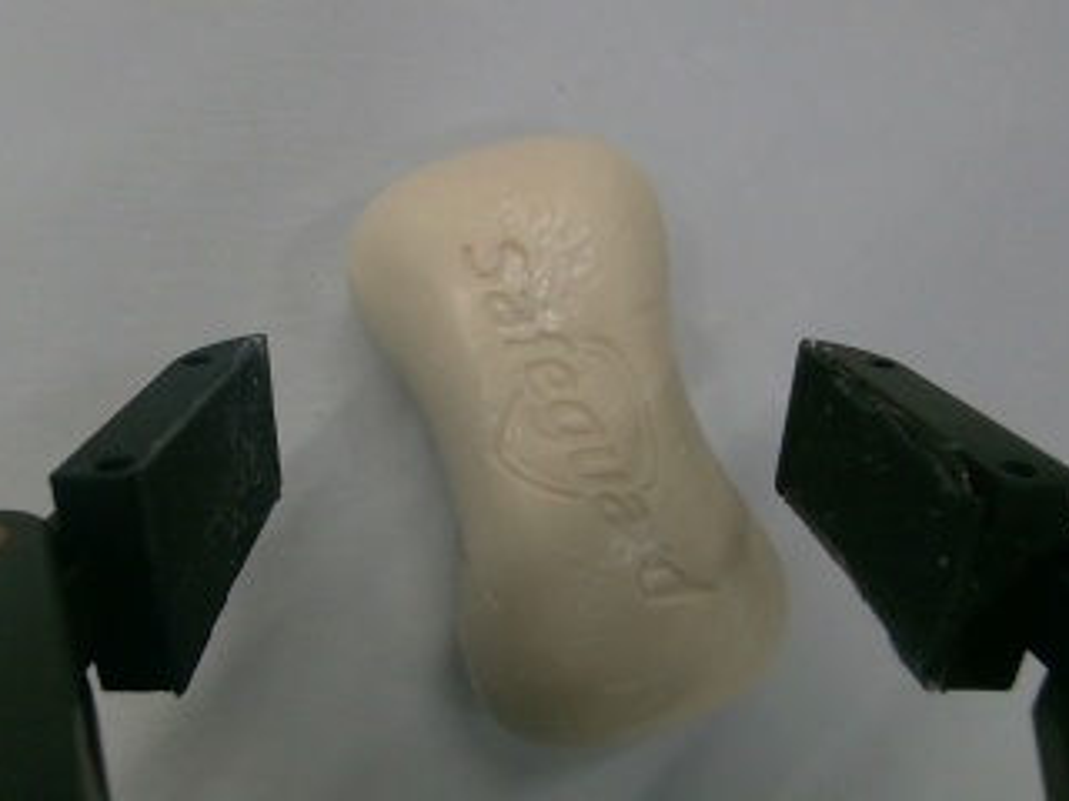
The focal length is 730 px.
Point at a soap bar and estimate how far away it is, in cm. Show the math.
Pixel: (623, 602)
Opposite edges: (469, 154), (660, 727)
Size in the image = √((660 - 469)² + (727 - 154)²) = 604 px
Real size ≈ 8.9 cm
Depth = focal length × real size / size in the image = 730 × 8.9 / 604 = 10.8 cm
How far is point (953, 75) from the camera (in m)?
0.146
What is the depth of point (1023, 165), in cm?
14.6
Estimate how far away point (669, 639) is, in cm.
9.9
